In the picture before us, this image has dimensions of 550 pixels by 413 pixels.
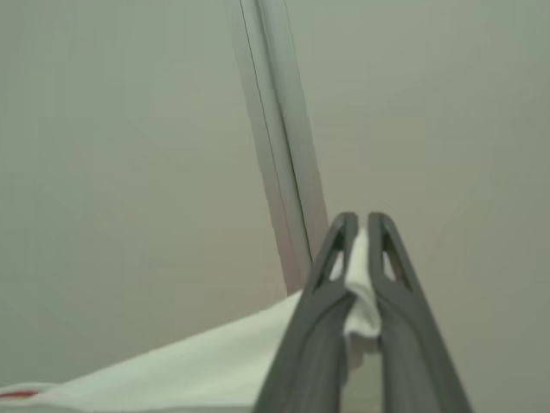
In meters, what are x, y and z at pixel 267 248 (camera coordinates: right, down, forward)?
(-0.008, 0.055, 0.568)

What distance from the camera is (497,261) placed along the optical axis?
45.4 cm

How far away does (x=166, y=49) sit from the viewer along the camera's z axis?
0.587 m

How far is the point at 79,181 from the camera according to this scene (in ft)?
2.156

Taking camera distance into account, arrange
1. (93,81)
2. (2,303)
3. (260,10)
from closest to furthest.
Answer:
(260,10) < (93,81) < (2,303)

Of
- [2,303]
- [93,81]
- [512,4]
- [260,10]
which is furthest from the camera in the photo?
[2,303]

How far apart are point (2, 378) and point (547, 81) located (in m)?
0.871

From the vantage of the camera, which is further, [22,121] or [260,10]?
[22,121]

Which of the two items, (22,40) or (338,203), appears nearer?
(338,203)

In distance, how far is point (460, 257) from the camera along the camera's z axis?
1.546 feet

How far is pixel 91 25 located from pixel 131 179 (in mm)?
212

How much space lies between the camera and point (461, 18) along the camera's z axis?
445 mm

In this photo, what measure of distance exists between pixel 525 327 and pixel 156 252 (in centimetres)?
48.6

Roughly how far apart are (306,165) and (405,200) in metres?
0.132

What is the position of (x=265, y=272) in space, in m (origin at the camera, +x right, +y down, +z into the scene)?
(-0.011, 0.085, 0.572)

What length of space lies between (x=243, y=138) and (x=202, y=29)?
0.479ft

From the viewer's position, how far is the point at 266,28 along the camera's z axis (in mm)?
537

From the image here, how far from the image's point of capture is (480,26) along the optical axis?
0.437 metres

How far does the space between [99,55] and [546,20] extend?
0.563 metres

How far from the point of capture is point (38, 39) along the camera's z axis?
65.5 centimetres

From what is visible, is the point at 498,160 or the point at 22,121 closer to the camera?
the point at 498,160

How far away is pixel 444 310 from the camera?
1.585 feet

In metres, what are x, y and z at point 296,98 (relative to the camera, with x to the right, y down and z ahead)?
(0.027, -0.135, 0.533)
